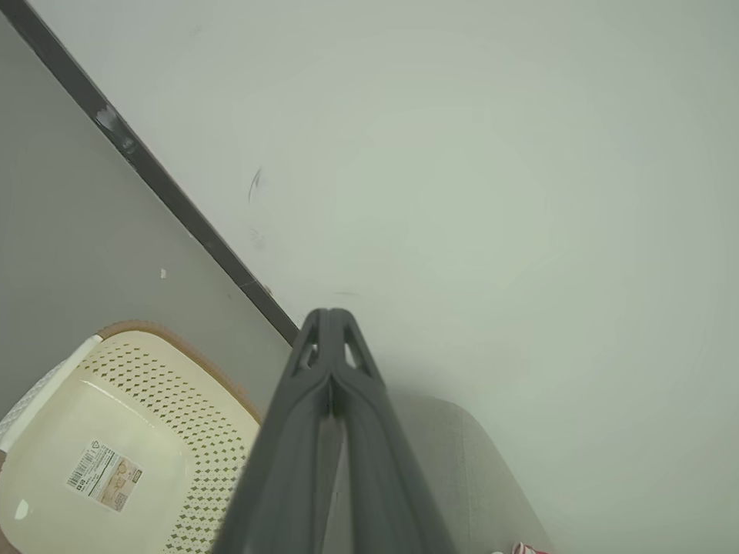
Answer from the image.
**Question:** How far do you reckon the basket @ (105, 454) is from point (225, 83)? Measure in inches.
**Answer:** 19.8 inches

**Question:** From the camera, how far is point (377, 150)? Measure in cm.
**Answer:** 52.5 centimetres

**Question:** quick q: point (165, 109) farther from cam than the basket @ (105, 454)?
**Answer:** yes

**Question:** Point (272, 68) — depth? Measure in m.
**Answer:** 0.473 metres

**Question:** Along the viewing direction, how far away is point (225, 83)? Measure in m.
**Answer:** 0.492 metres

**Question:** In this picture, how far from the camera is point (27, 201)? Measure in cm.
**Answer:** 42.2 centimetres

